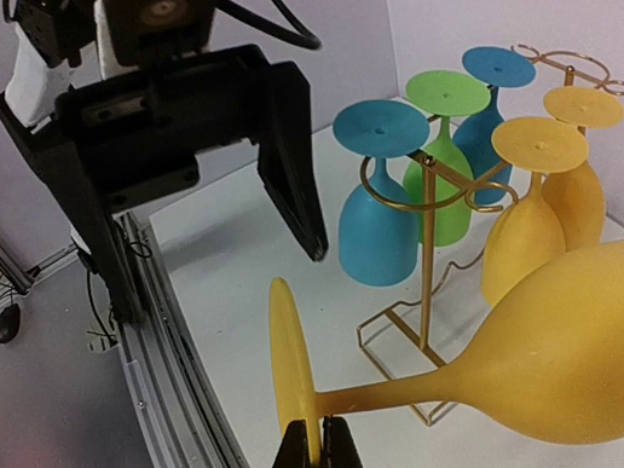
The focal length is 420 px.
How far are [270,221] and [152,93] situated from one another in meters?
0.635

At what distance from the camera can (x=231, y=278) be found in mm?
712

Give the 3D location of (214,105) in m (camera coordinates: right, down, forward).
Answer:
(-0.043, -0.056, 0.174)

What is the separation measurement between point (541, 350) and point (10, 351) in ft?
2.999

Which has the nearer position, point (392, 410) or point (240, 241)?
point (392, 410)

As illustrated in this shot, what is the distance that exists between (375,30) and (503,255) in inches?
31.00

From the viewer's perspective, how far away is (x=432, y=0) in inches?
30.21

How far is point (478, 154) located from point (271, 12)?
58.6cm

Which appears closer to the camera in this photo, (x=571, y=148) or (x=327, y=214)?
(x=571, y=148)

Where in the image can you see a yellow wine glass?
(596,346)

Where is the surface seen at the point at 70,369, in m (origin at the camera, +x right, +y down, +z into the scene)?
(-0.422, 0.237, 0.619)

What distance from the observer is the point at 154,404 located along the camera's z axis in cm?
54.2

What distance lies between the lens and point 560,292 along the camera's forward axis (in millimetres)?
111

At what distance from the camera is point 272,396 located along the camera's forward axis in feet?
1.755

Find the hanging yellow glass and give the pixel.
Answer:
(521, 244)

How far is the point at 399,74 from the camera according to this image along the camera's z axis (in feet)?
3.346

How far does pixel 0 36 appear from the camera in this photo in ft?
1.781

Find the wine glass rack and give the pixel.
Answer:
[428,288]

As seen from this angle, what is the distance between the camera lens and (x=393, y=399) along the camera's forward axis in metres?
0.110

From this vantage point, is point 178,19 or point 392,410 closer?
point 178,19
